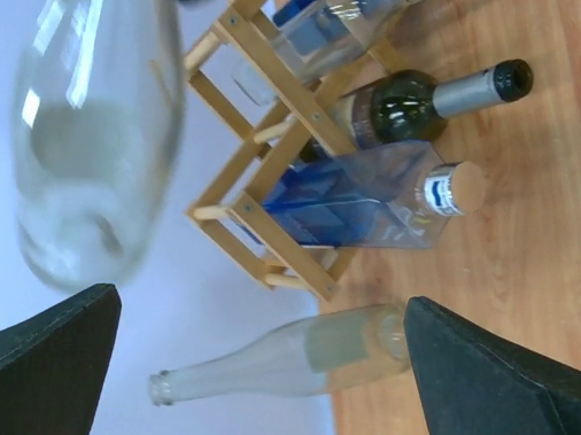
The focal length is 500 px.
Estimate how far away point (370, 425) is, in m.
0.663
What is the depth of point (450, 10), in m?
0.486
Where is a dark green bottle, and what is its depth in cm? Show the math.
Pixel: (395, 110)
Edge pixels: (331, 115), (529, 92)
Size in the image = sqrt((529 - 331)^2 + (115 - 92)^2) = 199 px
True size ≈ 16.6 cm
Depth = focal length * true size / size in the image = 500 * 16.6 / 199 = 41.7 cm
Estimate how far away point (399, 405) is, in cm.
60.8
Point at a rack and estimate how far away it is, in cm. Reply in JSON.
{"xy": [300, 268], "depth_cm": 42.6}
